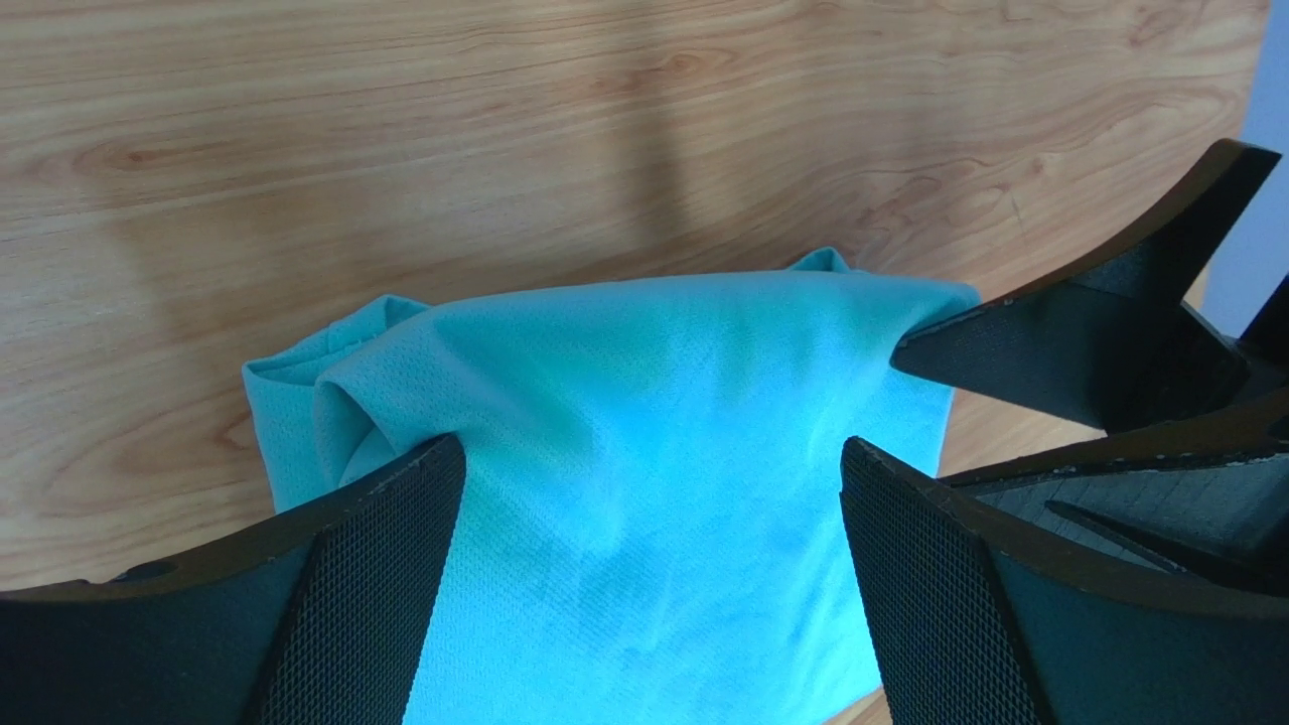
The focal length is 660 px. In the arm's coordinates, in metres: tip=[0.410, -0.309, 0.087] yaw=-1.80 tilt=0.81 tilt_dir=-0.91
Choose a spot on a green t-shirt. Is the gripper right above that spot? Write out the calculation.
Green t-shirt: at (651, 438)
Where the gripper would land: (592, 416)
Error right in the image ≈ 0.021 m
Error up in the image ≈ -0.012 m
Image right, in the arm's axes = (cos(yaw), sin(yaw)) = (cos(-1.80), sin(-1.80)) = (-0.227, -0.974)
Image up, in the arm's axes = (-sin(yaw), cos(yaw)) = (0.974, -0.227)
Move = error right × image right + error up × image up = 0.021 × (-0.227, -0.974) + (-0.012) × (0.974, -0.227) = (-0.016, -0.018) m
Target = tip + move = (0.410, -0.309) + (-0.016, -0.018) = (0.394, -0.327) m
Distance to move = √((-0.016)² + (-0.018)²) = 0.024 m
Lined up (within 0.02 m)? 0.024 ≥ 0.02, so no
